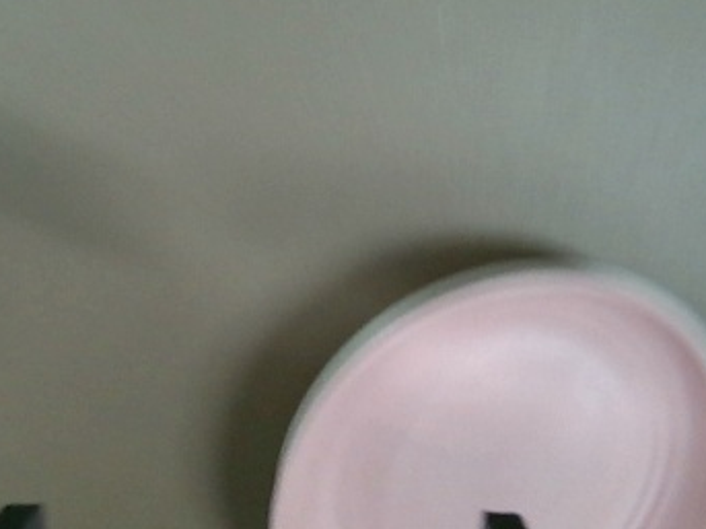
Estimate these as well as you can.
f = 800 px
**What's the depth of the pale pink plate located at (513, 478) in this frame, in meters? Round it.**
0.34 m

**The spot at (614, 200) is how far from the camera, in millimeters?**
322 mm

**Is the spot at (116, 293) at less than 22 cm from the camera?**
no

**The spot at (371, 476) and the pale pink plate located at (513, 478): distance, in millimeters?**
61 mm

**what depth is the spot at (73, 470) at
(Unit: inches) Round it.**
13 in

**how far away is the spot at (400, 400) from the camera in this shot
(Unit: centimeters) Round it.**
31 cm

